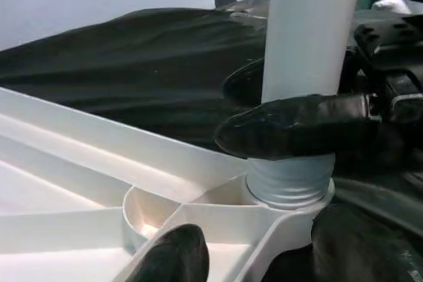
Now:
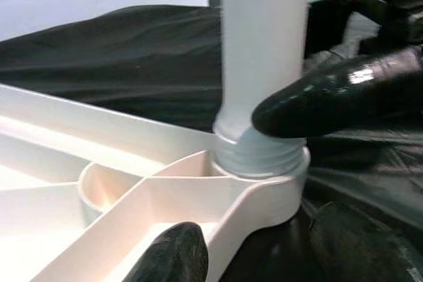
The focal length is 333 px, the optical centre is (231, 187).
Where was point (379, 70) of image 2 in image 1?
moved
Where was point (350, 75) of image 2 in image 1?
moved
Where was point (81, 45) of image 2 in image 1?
[98, 49]
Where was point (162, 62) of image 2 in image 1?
[179, 68]
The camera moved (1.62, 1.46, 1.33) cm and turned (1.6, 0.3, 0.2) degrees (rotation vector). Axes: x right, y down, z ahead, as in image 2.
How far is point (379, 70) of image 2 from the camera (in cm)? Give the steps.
Match in image 1: it moved, so can't triangulate
Depth by eye ≈ 12.3 cm
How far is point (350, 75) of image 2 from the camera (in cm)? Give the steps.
Match in image 1: it moved, so can't triangulate
Depth by eye ≈ 12.2 cm
